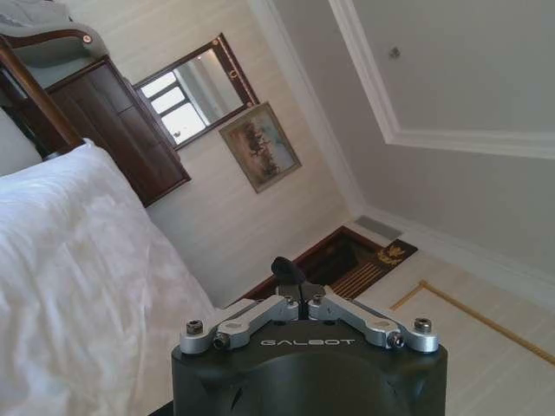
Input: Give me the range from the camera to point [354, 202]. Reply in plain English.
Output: The z-distance from the camera to point [354, 202] is 424.6 cm.
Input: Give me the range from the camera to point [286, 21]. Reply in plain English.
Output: The z-distance from the camera to point [286, 21] is 327.9 cm.
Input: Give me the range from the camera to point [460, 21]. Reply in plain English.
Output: The z-distance from the camera to point [460, 21] is 194.2 cm.
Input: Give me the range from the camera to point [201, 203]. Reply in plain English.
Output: The z-distance from the camera to point [201, 203] is 361.1 cm.
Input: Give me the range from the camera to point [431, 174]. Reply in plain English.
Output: The z-distance from the camera to point [431, 174] is 280.5 cm.
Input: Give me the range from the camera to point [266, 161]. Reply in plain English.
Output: The z-distance from the camera to point [266, 161] is 374.3 cm.
